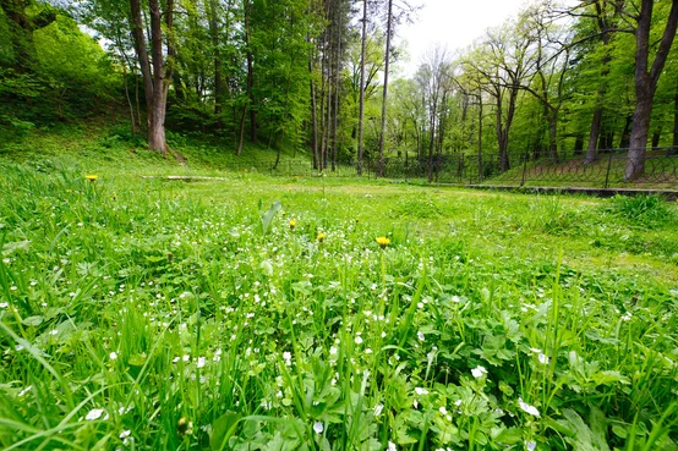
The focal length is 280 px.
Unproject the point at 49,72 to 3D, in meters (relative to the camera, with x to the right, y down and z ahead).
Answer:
(-16.20, -8.58, 15.69)

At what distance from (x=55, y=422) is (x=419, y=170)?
1938cm

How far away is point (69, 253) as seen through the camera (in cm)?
191

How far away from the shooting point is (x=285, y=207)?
4.78m

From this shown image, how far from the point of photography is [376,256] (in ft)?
7.72

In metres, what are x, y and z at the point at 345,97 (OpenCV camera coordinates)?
(0.74, -13.58, 29.25)

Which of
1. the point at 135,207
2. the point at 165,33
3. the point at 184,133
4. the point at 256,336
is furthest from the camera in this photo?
the point at 184,133

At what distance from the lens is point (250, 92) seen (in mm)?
19761

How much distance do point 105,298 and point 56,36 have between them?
2276cm

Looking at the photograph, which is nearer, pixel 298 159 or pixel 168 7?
pixel 168 7

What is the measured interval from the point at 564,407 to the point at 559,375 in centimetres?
10

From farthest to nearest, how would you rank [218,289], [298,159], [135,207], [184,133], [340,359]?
[298,159], [184,133], [135,207], [218,289], [340,359]

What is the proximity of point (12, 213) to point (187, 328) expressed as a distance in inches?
108

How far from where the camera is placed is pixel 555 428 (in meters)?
0.79

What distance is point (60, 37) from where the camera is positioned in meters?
15.5

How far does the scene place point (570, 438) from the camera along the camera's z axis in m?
0.80

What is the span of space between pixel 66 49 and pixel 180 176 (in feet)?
47.8

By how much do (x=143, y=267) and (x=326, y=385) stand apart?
1.85 m

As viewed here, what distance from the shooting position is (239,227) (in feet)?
9.36

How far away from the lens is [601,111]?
677 inches

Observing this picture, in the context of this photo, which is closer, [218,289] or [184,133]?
[218,289]

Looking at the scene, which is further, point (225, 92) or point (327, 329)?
point (225, 92)

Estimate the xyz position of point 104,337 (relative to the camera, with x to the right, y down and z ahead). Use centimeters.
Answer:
(-93, 45, 112)
